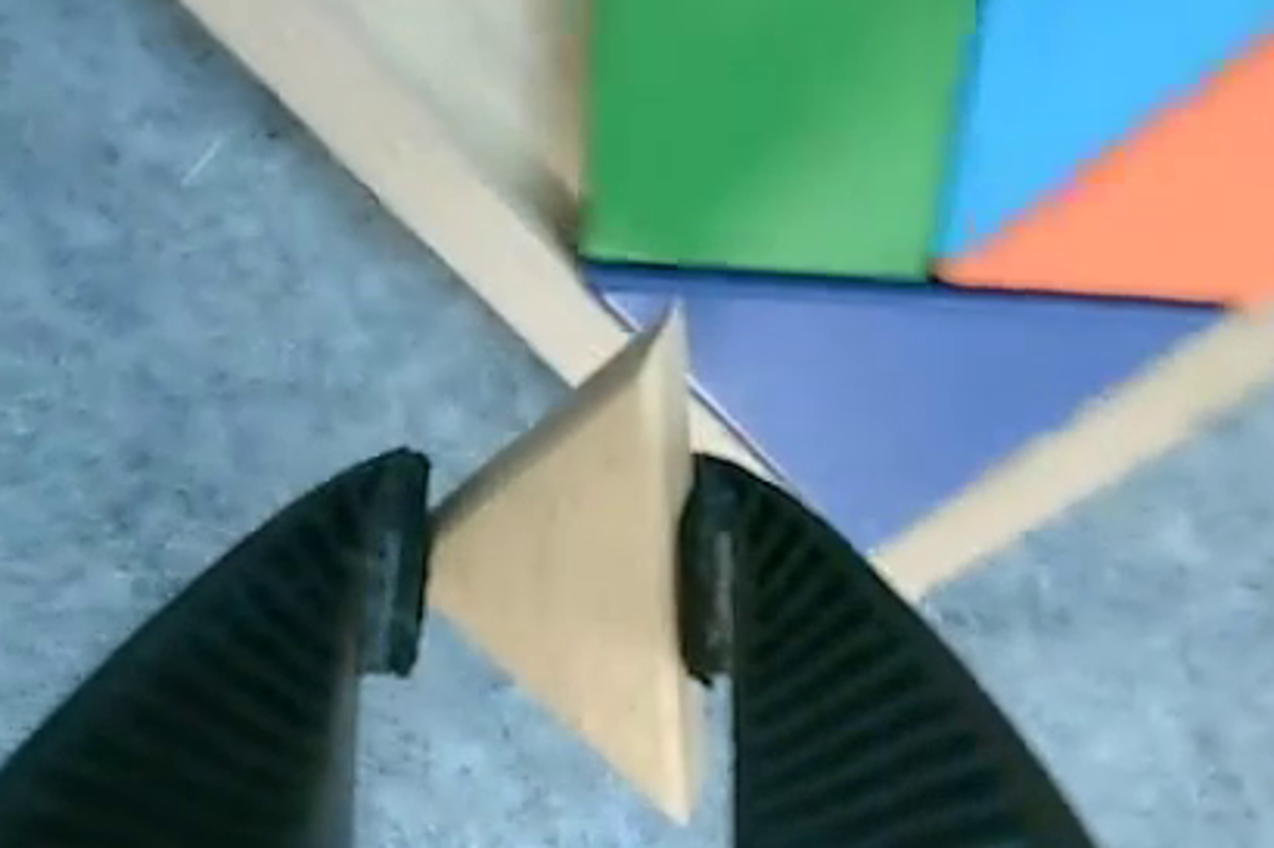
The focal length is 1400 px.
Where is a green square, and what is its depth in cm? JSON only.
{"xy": [781, 94], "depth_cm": 13.5}
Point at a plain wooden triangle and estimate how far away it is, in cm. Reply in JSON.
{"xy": [598, 619], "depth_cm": 11.9}
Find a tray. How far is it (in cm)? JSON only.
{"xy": [299, 60], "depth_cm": 13.7}
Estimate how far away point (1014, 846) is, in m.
0.082
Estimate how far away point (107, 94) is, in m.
0.148
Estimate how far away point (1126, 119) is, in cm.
13.6
